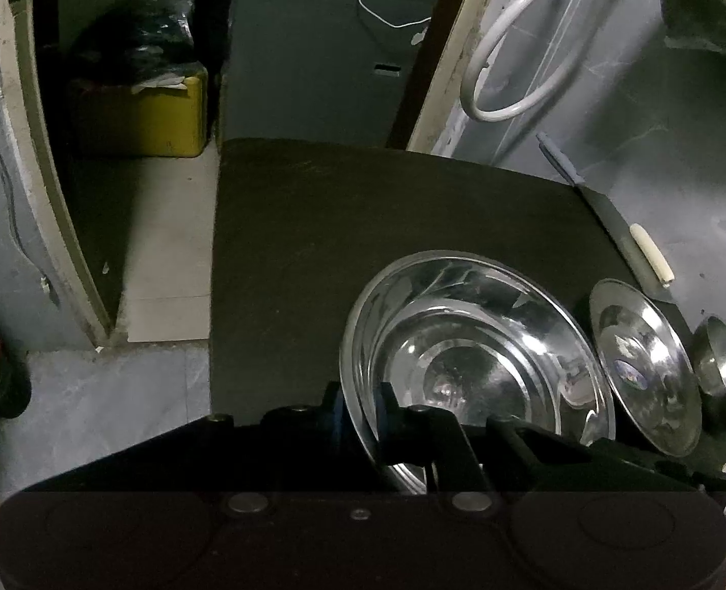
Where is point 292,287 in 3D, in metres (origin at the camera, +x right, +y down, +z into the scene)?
(-0.040, -0.004, 0.210)

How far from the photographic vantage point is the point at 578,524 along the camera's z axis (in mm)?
46

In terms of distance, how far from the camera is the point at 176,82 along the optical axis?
3.386 feet

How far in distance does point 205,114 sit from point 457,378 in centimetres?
146.0

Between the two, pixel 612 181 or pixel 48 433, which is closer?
pixel 612 181

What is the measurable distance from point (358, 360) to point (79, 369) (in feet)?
3.208

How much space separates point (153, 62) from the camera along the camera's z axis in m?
0.946

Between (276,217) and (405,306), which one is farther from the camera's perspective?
(276,217)

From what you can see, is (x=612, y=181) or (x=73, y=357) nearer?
(x=612, y=181)

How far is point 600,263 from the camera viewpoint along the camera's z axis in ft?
1.055

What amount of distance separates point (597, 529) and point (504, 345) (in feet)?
0.546

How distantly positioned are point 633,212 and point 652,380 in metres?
0.254

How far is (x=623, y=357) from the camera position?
0.802ft

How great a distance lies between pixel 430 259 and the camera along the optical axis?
0.649ft

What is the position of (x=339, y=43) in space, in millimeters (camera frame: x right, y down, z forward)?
(-55, -584, 738)

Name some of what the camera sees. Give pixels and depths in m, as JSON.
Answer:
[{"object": "floor", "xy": [163, 256], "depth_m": 1.055}, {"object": "plain steel plate", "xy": [479, 357], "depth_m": 0.199}, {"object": "black table", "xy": [356, 215], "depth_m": 0.261}, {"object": "white hose", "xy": [473, 74], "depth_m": 0.397}]

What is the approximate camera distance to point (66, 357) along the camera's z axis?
0.782 m

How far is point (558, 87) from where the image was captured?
1.532 feet
